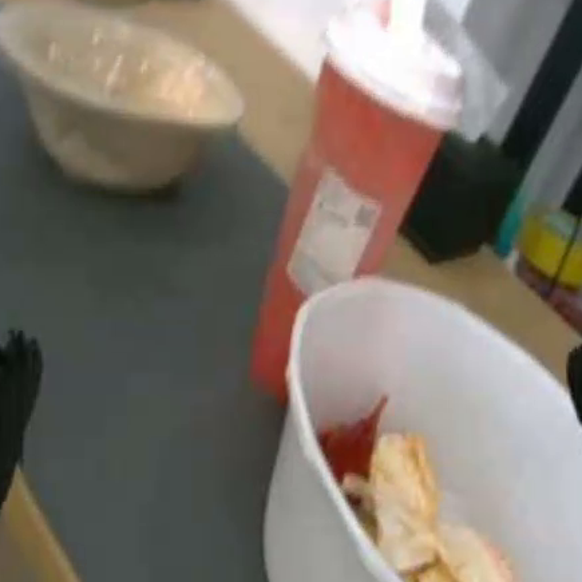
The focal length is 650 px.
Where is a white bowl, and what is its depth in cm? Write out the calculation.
Location: (92, 56)
Edge pixels: (79, 180), (132, 23)
Span in the image = sqrt((132 - 79)**2 + (180 - 23)**2) = 166 px
Actual span ~ 14.2 cm
Distance = focal length * actual span / span in the image = 650 * 14.2 / 166 = 55.6 cm
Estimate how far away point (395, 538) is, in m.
0.39
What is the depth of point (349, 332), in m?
0.41
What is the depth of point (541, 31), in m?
0.94
